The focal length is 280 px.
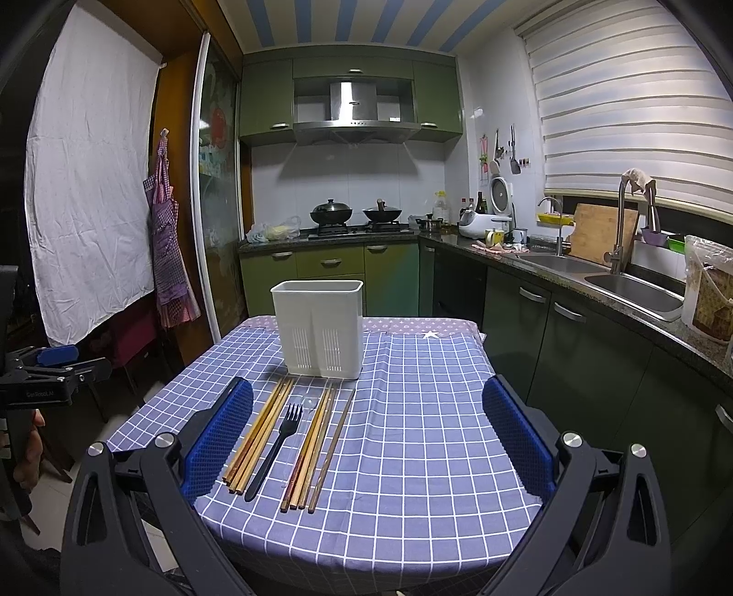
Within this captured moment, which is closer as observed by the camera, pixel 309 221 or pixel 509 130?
pixel 509 130

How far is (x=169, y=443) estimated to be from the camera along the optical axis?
2.40 inches

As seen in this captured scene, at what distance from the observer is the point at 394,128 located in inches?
70.33

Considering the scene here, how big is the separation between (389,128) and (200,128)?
1.31 metres

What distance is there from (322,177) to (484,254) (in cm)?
163.2

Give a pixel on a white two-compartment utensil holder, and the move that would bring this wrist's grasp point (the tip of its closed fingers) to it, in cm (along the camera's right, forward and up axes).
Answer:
(320, 328), offset (-7.1, 31.6, -0.4)

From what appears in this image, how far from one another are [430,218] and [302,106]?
1.51m

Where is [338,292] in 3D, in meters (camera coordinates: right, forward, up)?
(-0.038, 0.418, 0.016)

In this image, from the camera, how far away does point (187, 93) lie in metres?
0.98

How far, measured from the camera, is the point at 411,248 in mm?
1975

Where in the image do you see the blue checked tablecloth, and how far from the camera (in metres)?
[422, 426], 0.355 metres

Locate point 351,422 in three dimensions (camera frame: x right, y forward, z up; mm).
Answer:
(-18, 370, -167)

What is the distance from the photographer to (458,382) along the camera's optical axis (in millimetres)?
445

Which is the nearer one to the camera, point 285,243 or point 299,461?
point 299,461

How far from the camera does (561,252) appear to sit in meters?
1.13

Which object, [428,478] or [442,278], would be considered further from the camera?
[442,278]

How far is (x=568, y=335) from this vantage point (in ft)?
2.21

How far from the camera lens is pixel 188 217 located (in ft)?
3.96

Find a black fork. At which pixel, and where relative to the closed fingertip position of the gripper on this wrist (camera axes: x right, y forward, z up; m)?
(277, 444), offset (-0.116, 0.197, -0.150)

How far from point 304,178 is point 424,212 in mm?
1107

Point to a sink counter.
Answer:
(609, 274)
